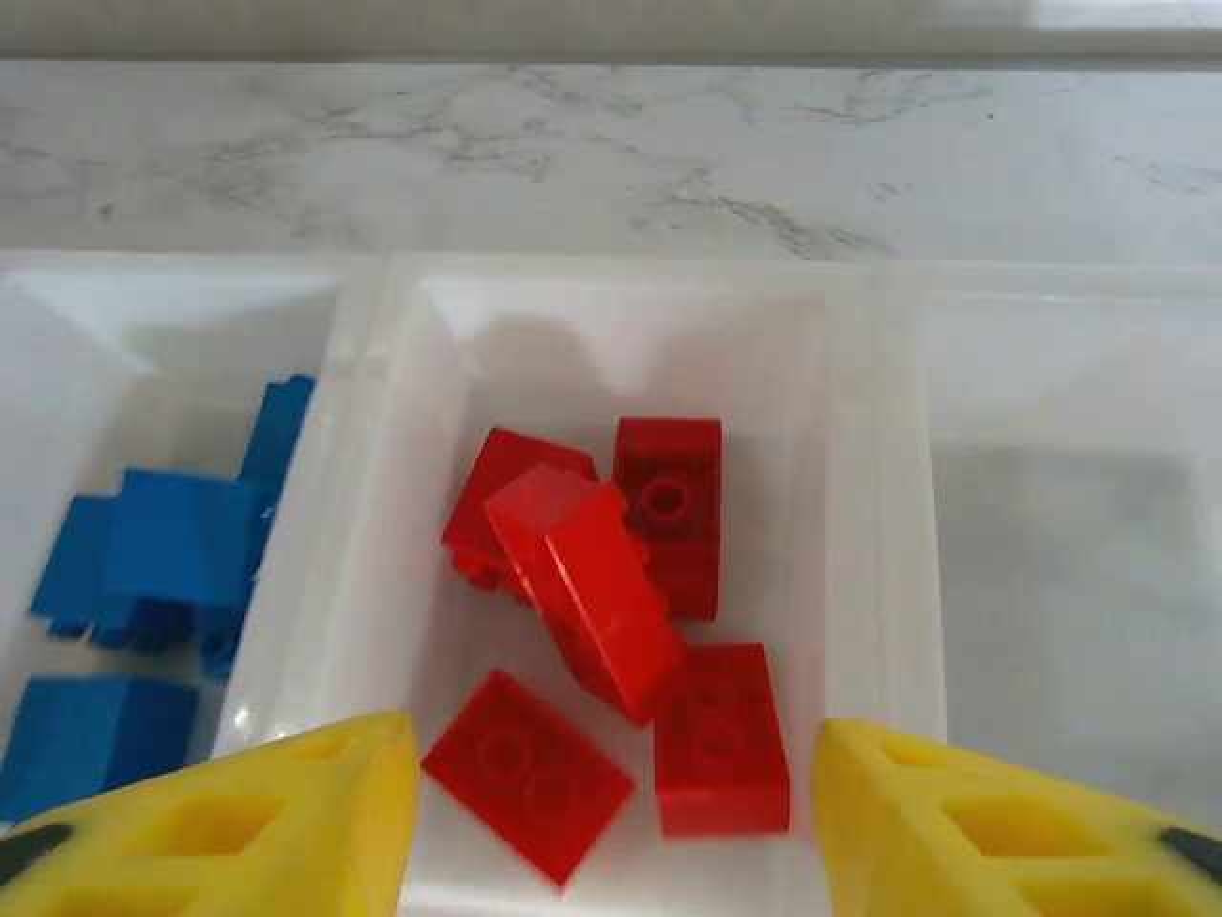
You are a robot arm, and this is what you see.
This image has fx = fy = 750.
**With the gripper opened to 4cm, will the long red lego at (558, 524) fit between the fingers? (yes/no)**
Yes.

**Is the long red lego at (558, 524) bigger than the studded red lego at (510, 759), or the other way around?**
The long red lego.

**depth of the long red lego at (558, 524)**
17.4cm.

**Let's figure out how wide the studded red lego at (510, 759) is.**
3.1cm.

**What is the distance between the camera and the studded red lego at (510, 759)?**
19.3cm.

